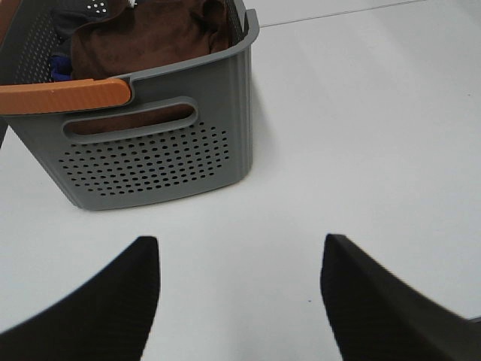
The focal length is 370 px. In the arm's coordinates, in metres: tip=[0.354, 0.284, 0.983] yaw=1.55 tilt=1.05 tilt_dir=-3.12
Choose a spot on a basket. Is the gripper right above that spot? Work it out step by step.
Basket: at (173, 150)
Going straight down, the gripper lands: below the image
Gap right in the image ≈ -0.076 m
Gap up in the image ≈ 0.202 m
Image right, in the arm's axes = (cos(yaw), sin(yaw)) = (cos(1.55), sin(1.55)) = (0.021, 1.000)
Image up, in the arm's axes = (-sin(yaw), cos(yaw)) = (-1.000, 0.021)
Move = gap right × image right + gap up × image up = -0.076 × (0.021, 1.000) + 0.202 × (-1.000, 0.021) = (-0.204, -0.072) m
Goal = tip + move = (0.354, 0.284) + (-0.204, -0.072) = (0.150, 0.212) m
Distance to move = √((-0.204)² + (-0.072)²) = 0.216 m
Lined up (within 0.02 m)? 0.216 ≥ 0.02, so no
